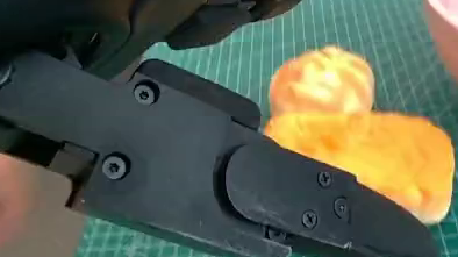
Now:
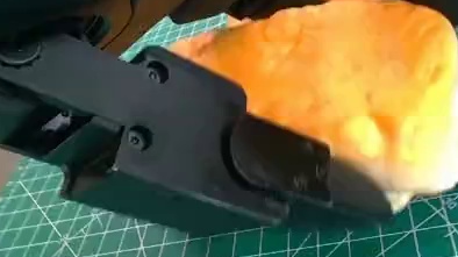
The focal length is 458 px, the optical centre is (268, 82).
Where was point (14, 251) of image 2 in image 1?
hidden
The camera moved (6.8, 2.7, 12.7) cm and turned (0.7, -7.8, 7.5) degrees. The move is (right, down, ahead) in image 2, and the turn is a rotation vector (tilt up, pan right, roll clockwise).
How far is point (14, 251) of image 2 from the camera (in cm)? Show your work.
Match in image 1: hidden, so can't triangulate
Depth by eye ≈ 17.4 cm
